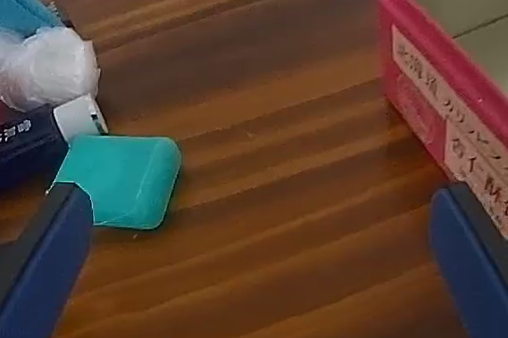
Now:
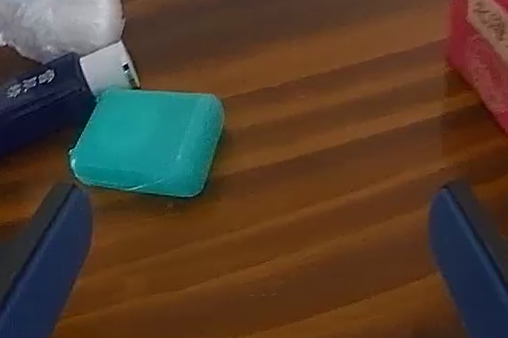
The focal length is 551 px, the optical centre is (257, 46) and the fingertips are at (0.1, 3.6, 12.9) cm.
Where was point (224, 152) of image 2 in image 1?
[182, 189]
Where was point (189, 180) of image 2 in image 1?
[150, 214]
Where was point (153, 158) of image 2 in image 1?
[119, 196]
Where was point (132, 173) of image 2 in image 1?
[101, 209]
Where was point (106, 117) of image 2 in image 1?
[77, 160]
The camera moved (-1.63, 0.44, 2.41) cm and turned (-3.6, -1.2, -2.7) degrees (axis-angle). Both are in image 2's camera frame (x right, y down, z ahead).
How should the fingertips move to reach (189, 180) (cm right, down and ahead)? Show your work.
Same point in image 1: (150, 214)
Lens distortion: too large to triangulate
Estimated depth ≈ 17.6 cm
Right of the camera = (x − centre x) × depth / focal length = (189 − 257) × 17.6 / 551 = -2.2 cm
Down from the camera = (y − centre y) × depth / focal length = (180 − 46) × 17.6 / 551 = 4.3 cm
From the fingertips = (right, down, depth) − fingertips = (-2.2, 4.3, 17.6) − (0.1, 3.6, 12.9) = (-2.3, 0.7, 4.7) cm
If I closed now, would that point be between the fingertips? no
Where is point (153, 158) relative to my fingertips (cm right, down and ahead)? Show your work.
Same point in image 1: (119, 196)
Lens distortion: too large to triangulate
Estimated depth ≈ 17.9 cm
Right of the camera = (x − centre x) × depth / focal length = (153 − 257) × 17.9 / 551 = -3.4 cm
Down from the camera = (y − centre y) × depth / focal length = (158 − 46) × 17.9 / 551 = 3.6 cm
From the fingertips = (right, down, depth) − fingertips = (-3.4, 3.6, 17.9) − (0.1, 3.6, 12.9) = (-3.5, 0.0, 5.0) cm
If I closed now, would that point be between the fingertips? no
